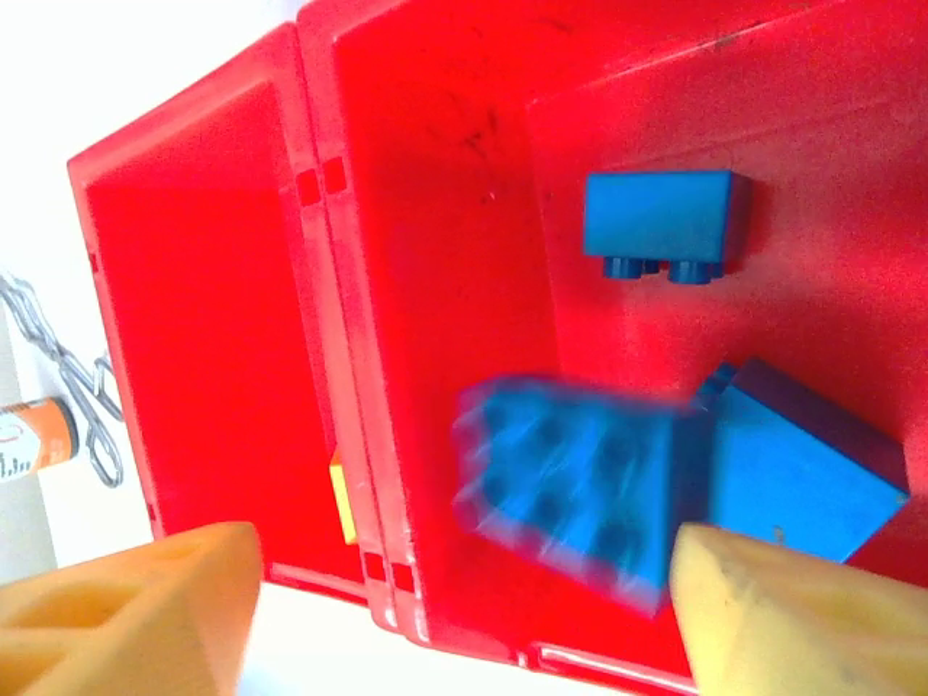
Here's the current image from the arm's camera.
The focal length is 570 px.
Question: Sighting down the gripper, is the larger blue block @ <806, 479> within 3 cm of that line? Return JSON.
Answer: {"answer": false}

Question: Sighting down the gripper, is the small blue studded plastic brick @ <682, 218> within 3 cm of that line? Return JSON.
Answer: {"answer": false}

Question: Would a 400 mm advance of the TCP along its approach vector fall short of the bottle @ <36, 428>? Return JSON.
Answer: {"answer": false}

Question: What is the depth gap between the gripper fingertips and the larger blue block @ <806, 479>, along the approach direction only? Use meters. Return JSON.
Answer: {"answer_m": 0.026}

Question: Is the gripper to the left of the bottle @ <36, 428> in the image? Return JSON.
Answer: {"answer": false}

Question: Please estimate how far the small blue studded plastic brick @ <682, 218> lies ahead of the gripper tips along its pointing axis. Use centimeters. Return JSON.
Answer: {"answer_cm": 6.0}

